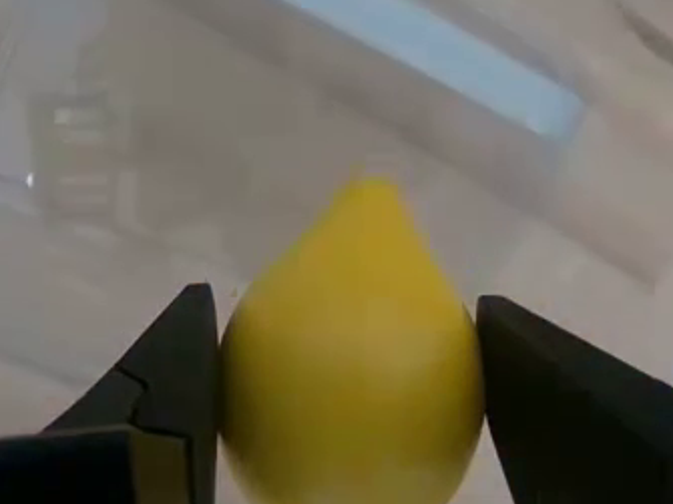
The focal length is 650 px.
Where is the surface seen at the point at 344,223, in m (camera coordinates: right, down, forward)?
(0.001, -0.005, 0.113)

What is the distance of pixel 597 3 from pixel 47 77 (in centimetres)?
12.4

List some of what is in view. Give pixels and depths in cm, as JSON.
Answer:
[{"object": "yellow lemon", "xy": [350, 358], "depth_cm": 9.8}]

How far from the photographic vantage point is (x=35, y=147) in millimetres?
136

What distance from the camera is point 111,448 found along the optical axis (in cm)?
3.8

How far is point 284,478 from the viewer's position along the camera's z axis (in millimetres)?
97

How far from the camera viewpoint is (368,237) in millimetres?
110

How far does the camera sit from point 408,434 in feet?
0.320

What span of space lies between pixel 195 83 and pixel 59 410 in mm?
87

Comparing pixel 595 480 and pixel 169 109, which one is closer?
pixel 595 480

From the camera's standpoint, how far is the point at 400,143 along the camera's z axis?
15.1 centimetres

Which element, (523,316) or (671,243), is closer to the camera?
(523,316)

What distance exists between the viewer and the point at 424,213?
0.520 feet

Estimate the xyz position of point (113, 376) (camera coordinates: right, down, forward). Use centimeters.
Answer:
(-2.5, 1.4, 7.3)

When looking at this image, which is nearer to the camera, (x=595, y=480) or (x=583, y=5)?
(x=595, y=480)

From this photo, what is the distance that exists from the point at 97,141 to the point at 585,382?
0.357 feet

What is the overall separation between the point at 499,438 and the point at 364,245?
36 mm

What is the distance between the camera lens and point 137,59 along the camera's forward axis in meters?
0.134
